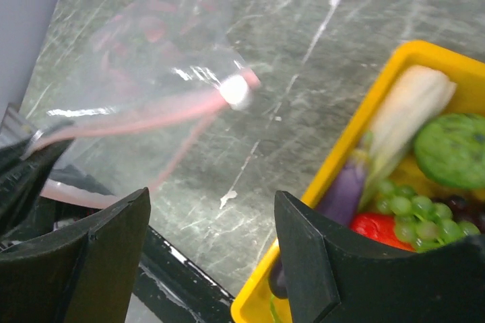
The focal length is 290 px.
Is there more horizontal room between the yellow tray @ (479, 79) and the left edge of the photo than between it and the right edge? yes
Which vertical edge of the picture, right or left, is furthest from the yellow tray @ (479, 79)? left
